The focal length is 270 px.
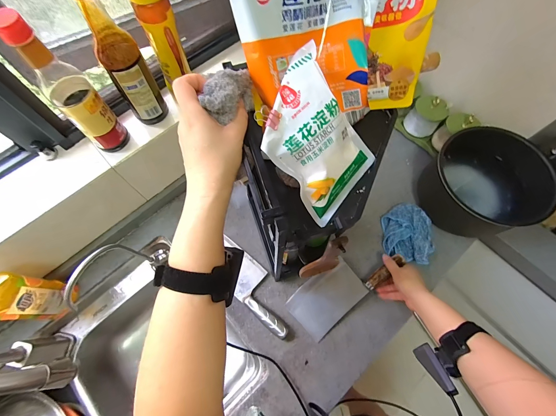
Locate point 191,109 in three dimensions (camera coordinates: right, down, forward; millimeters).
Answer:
(-86, -97, 260)

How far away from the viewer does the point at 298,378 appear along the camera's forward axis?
0.542 metres

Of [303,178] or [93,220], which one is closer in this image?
[303,178]

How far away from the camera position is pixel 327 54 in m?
0.315

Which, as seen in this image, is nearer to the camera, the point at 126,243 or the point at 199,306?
the point at 199,306

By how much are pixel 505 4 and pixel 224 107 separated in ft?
2.025

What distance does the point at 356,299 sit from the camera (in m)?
0.593

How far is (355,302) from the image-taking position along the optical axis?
1.943ft

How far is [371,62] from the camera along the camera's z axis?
0.352 meters

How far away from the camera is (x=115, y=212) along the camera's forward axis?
67.3 cm

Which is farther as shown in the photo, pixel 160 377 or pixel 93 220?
pixel 93 220

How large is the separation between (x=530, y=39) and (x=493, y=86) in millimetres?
108

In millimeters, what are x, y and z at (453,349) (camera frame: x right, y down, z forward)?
(257, 208, 403)

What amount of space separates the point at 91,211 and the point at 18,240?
0.148 metres

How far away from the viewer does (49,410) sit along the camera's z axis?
57.7 centimetres

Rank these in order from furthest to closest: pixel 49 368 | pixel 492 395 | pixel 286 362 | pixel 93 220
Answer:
1. pixel 93 220
2. pixel 286 362
3. pixel 492 395
4. pixel 49 368

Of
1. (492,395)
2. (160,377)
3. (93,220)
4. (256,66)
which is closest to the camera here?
(160,377)

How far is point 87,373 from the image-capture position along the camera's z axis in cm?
59.8

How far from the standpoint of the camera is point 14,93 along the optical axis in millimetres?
394

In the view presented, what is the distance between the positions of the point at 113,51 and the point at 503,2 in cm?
70.6

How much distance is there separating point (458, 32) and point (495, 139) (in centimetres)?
25.1

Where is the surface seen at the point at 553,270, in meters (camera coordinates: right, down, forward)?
(0.626, 0.144, 0.639)

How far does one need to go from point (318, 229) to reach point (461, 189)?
555 mm
